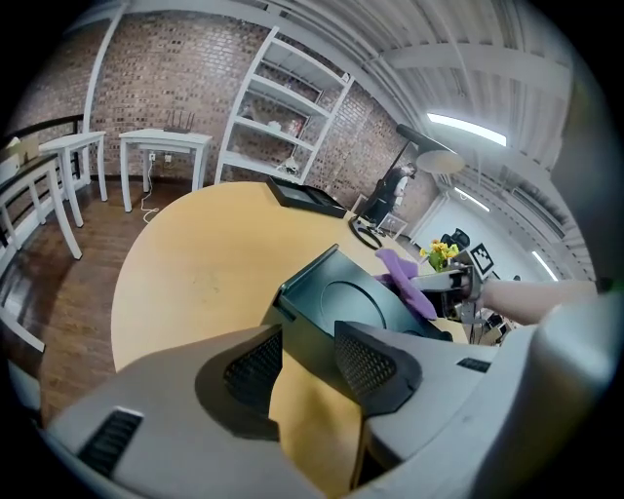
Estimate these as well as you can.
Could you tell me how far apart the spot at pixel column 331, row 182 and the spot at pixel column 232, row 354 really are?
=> 287.1 centimeters.
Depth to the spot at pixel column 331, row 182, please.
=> 260.3 centimeters.
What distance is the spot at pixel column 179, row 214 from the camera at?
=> 23.4 centimeters.
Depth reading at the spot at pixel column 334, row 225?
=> 53.3 centimeters.
